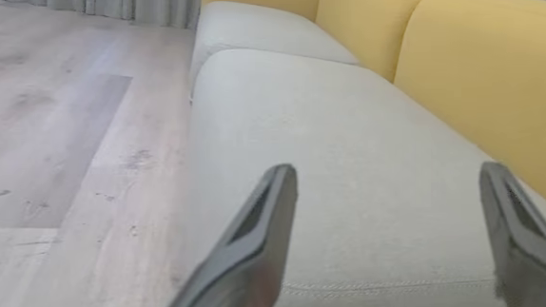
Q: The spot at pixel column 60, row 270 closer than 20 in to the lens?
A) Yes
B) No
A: B)
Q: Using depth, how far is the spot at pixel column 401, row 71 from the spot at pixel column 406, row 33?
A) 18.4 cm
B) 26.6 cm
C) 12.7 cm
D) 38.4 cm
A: C)
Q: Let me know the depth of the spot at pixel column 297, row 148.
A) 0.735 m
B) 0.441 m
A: A)
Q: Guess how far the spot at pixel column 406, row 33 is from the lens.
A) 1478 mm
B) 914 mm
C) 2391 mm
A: A)
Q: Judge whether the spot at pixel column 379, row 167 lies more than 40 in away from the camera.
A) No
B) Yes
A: A)
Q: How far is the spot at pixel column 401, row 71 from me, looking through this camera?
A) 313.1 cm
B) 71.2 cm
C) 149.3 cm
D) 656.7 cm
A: C)
